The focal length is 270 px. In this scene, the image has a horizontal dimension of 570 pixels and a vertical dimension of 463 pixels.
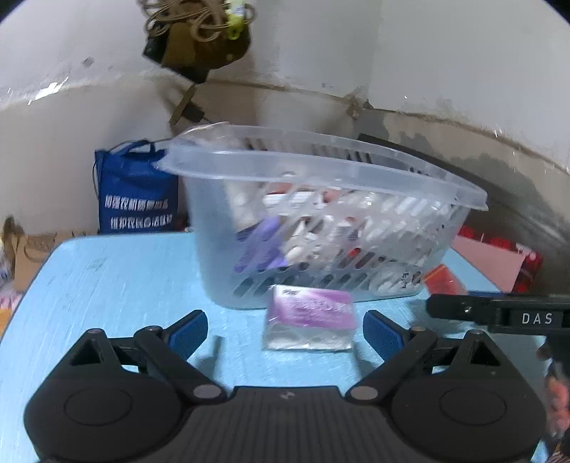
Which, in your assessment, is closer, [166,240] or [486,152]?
[166,240]

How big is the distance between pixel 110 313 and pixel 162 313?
47mm

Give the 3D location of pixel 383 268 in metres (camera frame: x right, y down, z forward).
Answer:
(0.087, 0.013, 0.224)

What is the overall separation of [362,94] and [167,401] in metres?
1.376

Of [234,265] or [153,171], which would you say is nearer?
[234,265]

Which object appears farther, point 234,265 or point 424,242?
point 424,242

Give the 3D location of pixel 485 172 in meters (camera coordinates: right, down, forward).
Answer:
(0.763, -0.306, 0.766)

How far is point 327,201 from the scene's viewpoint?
0.544 ft

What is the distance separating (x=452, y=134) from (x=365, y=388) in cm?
113.5

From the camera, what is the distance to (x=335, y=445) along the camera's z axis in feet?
0.137

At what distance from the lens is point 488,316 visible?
12.9 cm

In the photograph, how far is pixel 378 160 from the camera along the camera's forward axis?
0.337 meters

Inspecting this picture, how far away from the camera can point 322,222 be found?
0.176 meters

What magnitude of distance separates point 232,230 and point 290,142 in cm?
18.5

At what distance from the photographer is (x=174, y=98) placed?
67.8cm

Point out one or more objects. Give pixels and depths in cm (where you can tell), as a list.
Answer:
- cardboard box [32, 249]
- purple packet [310, 317]: 17.6 cm
- light blue table [125, 285]: 21.6 cm
- blue bag [135, 192]: 62.8 cm
- brown bag [200, 39]: 43.4 cm
- clear slotted basket [321, 171]

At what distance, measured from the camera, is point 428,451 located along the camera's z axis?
0.117ft

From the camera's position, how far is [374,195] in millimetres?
168
